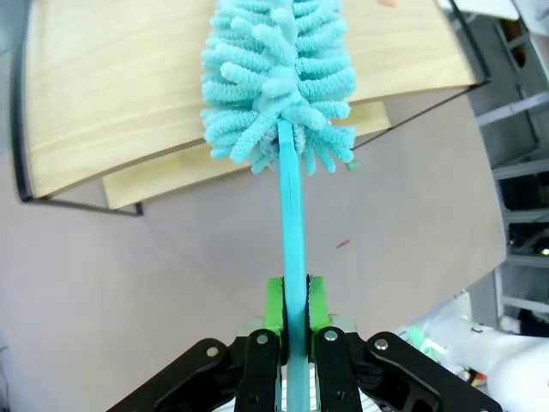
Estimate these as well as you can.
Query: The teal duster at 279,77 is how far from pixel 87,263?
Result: approx. 20.0 inches
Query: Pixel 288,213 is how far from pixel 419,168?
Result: approx. 22.4 inches
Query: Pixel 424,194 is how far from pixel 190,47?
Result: approx. 22.4 inches
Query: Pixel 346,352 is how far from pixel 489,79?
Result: approx. 11.6 inches
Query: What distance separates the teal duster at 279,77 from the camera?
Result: approx. 5.4 inches
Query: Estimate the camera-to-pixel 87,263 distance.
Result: approx. 19.0 inches
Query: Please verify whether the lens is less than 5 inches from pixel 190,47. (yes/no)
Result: no
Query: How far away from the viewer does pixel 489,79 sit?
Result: approx. 9.3 inches
